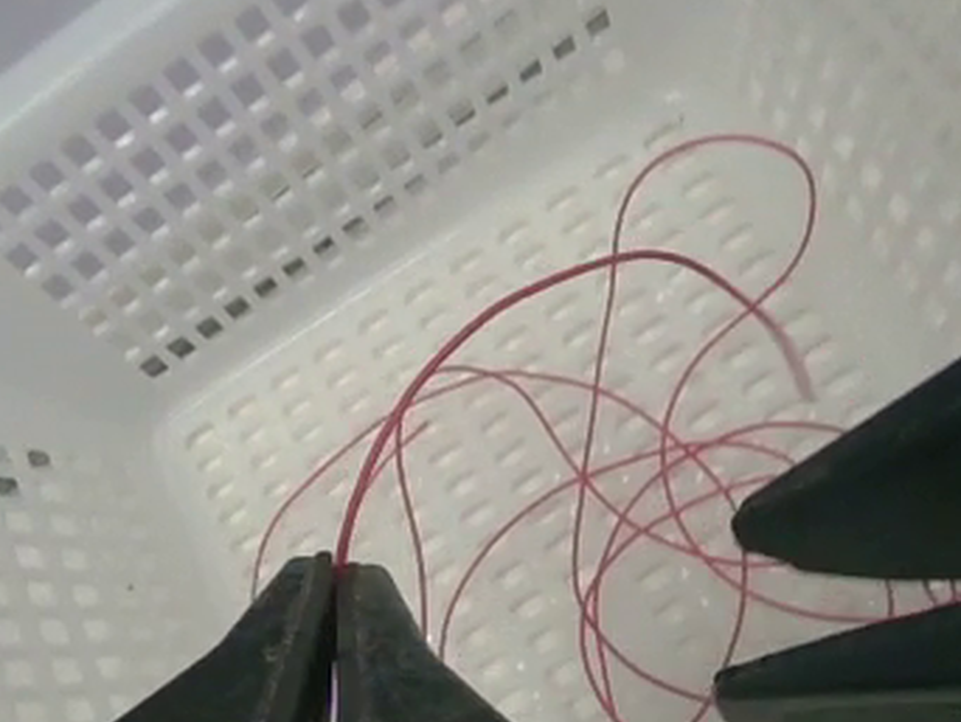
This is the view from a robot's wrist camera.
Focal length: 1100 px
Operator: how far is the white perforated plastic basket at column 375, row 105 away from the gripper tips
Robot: roughly 0.169m
